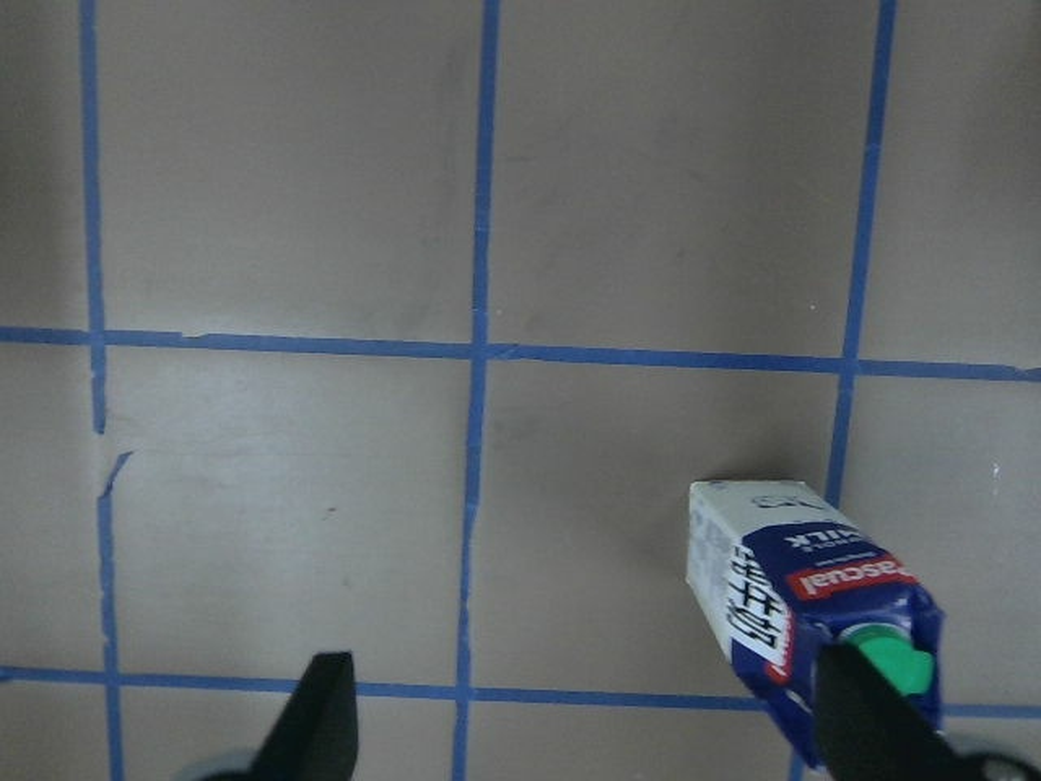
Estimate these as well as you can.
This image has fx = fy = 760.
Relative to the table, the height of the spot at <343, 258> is 0 millimetres.
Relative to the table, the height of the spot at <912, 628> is 184 millimetres.
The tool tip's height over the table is 331 millimetres.
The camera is 479 millimetres above the table.
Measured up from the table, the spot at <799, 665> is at 168 millimetres.
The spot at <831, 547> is 139 millimetres above the table.
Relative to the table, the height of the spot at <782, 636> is 152 millimetres.
